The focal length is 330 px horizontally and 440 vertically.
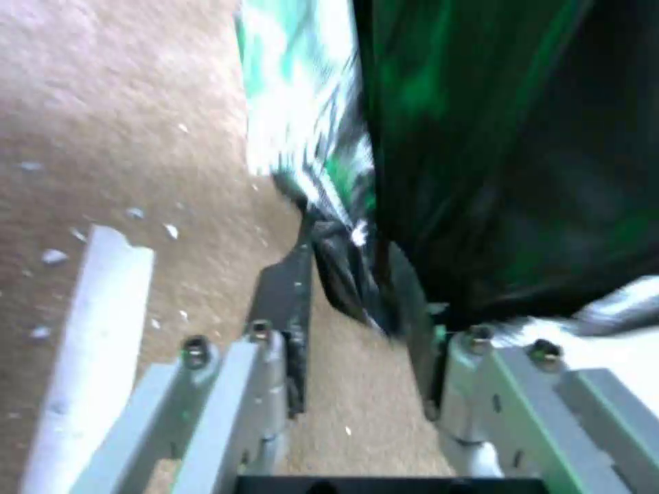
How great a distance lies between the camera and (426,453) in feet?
1.292

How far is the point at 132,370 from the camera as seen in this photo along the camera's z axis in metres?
0.303

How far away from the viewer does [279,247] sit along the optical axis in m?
0.418

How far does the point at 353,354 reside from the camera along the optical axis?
0.404 meters

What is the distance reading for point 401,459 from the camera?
379mm
